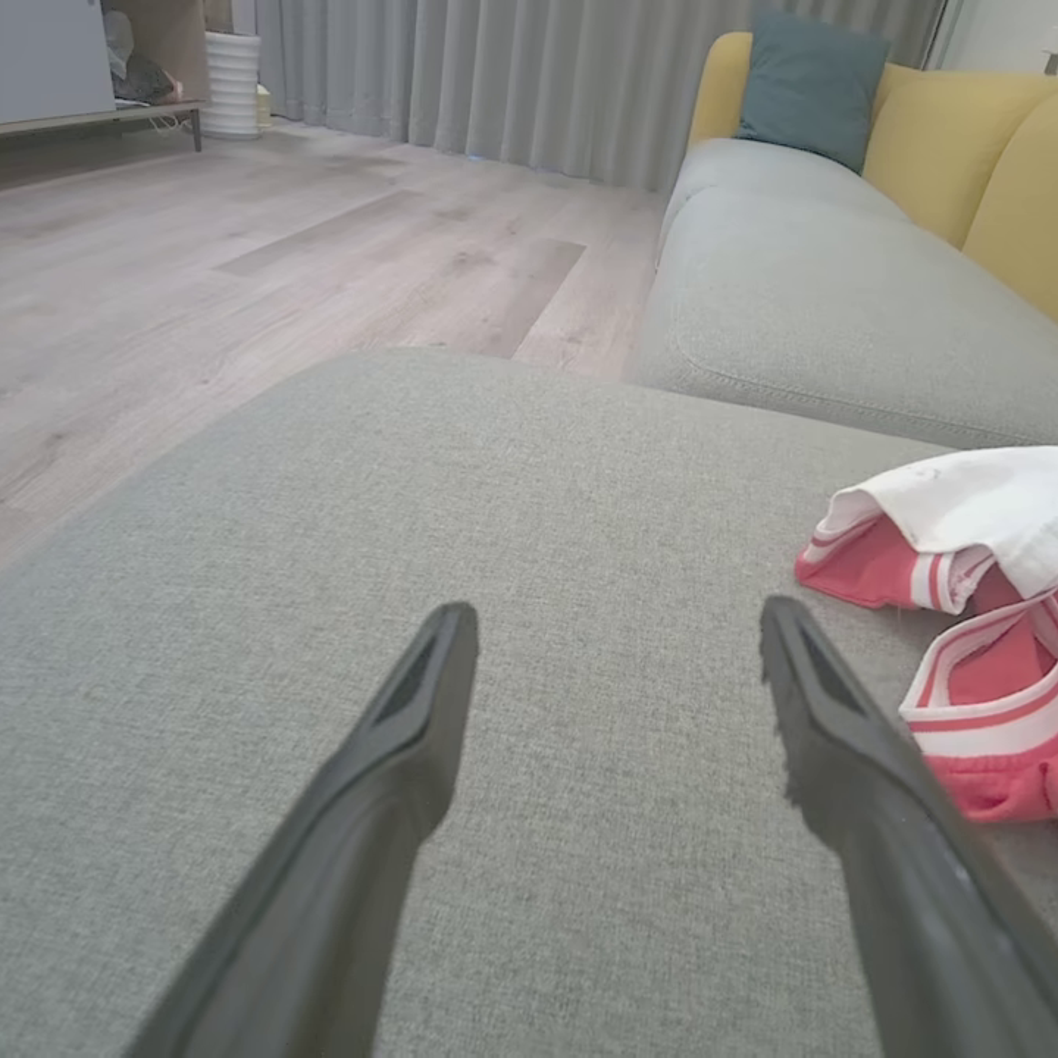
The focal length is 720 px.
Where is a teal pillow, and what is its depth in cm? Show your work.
Position in the image: (813, 75)
Opposite edges: (748, 75), (872, 106)
Size in the image = sqrt((872 - 748)^2 + (106 - 75)^2) = 128 px
True size ≈ 42.7 cm
Depth = focal length * true size / size in the image = 720 * 42.7 / 128 = 240.2 cm
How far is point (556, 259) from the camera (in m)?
2.109
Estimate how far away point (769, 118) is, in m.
2.365
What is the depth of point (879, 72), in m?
2.346
